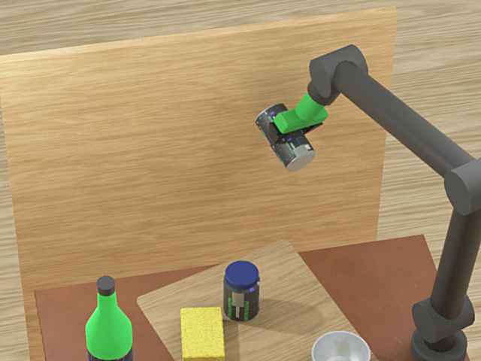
Point (439, 333) has a depth from the camera of 3.18 m.
The jar @ (241, 291) has a depth from the camera of 3.27 m.
Point (77, 116) has a depth from the camera of 3.52 m.
The can @ (289, 145) has a depth from the camera of 3.50 m.
